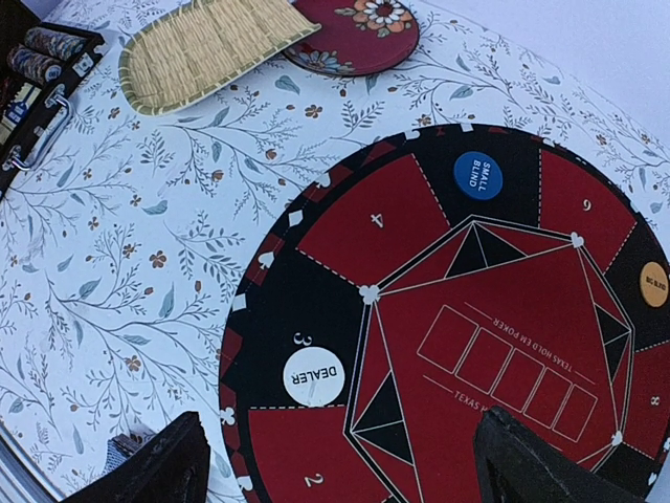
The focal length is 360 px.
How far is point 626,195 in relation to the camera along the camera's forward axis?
0.986 feet

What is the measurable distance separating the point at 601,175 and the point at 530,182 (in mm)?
101

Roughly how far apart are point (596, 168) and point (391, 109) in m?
0.23

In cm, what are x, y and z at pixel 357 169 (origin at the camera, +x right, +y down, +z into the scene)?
(1.9, -7.0, 30.7)

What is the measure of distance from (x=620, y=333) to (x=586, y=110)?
25.6 cm

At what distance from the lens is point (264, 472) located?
0.24 metres

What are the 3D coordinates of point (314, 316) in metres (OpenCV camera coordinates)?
(-0.017, 0.053, 0.276)

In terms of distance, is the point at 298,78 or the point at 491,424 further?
the point at 298,78

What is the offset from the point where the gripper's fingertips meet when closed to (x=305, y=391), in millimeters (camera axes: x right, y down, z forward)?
(-25, 57, 166)

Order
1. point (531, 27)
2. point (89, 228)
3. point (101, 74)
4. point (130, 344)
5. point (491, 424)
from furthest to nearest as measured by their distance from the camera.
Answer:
point (101, 74)
point (531, 27)
point (89, 228)
point (130, 344)
point (491, 424)

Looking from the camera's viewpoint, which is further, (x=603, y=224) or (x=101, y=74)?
(x=101, y=74)

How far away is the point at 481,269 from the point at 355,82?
21.8 cm

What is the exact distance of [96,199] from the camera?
0.31 m

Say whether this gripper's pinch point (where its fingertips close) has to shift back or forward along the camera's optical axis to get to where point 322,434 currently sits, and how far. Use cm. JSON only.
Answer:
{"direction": "forward", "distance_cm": 15.9}

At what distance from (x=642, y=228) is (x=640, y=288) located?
0.07 m

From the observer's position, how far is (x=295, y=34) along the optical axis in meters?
0.32

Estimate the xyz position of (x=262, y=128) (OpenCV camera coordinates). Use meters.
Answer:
(-0.070, -0.115, 0.322)

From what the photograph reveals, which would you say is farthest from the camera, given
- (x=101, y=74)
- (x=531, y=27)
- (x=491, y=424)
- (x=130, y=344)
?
(x=101, y=74)

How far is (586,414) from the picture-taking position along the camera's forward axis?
24.6cm

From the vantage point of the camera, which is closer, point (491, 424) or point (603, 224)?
point (491, 424)

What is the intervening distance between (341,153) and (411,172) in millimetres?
65

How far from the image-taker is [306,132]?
0.32 metres

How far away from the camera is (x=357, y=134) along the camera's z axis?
31.8cm

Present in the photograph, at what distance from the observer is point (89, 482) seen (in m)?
0.24

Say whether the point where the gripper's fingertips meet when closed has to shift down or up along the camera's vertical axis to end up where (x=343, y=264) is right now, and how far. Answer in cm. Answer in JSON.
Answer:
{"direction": "up", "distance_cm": 4.0}

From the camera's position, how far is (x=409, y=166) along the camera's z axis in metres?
0.31

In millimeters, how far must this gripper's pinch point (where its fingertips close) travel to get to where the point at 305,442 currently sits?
187
